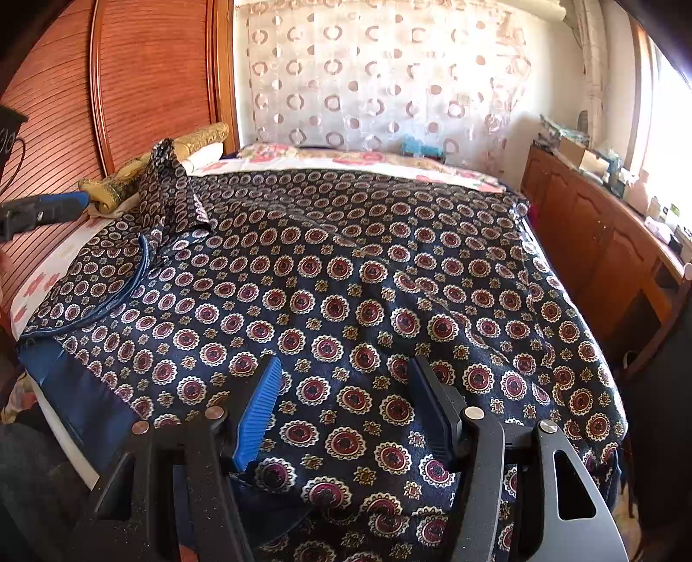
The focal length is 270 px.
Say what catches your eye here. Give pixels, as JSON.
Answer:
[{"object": "wooden headboard", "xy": [142, 87]}]

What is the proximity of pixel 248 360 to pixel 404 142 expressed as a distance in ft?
6.812

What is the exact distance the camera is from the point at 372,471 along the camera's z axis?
0.098m

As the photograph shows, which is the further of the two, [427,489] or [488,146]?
[488,146]

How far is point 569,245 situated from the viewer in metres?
1.006

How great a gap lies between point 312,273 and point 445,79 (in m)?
2.053

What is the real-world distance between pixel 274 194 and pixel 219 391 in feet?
0.750

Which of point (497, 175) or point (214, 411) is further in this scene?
point (497, 175)

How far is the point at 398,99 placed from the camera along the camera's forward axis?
1.557m

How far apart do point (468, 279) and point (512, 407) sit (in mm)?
103

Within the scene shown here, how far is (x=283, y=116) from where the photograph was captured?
1833 millimetres

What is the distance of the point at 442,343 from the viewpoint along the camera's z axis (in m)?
0.141

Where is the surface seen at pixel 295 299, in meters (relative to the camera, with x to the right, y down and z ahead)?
(-0.031, 0.002, 0.170)

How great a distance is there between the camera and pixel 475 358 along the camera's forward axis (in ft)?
0.431

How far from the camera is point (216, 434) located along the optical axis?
0.215ft

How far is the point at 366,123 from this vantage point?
5.726 ft

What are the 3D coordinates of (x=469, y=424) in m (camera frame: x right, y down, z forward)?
(0.038, 0.039, 0.069)
